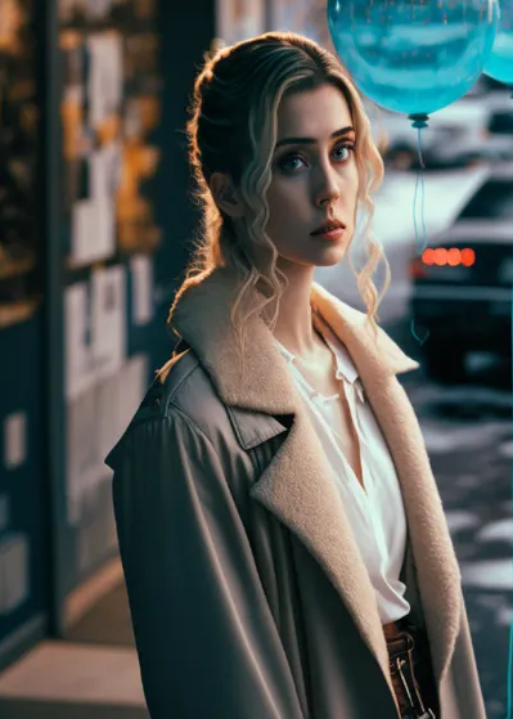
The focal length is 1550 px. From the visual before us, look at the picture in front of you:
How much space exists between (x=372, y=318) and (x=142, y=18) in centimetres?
520

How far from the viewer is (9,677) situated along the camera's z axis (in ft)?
19.6

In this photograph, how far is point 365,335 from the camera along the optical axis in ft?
8.77

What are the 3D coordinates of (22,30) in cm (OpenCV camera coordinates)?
(-92, -130, 611)

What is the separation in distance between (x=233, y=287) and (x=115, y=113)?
4.93 m

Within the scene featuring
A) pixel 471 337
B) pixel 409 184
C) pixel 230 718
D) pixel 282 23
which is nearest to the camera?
pixel 230 718

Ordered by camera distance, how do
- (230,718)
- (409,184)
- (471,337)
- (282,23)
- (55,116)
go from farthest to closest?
(409,184), (471,337), (282,23), (55,116), (230,718)

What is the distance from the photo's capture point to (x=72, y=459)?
6.71 meters

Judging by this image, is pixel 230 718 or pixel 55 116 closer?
pixel 230 718

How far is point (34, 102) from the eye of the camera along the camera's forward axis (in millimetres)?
6234

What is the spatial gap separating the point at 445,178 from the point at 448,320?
86.5 feet

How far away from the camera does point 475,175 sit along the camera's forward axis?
37.6 metres

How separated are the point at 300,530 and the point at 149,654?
275 millimetres

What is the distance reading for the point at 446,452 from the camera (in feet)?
30.7

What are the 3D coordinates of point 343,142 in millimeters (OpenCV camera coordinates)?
(136, -338, 2404)

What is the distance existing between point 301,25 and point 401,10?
24.1 ft

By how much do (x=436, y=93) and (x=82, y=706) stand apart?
3.51 meters

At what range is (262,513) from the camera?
2273mm

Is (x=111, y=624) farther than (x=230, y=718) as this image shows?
Yes

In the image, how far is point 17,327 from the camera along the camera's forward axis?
610cm

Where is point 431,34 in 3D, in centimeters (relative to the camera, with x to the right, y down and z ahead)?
(30, -56, 266)

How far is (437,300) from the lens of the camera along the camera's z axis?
1081cm

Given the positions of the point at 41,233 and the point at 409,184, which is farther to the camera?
the point at 409,184
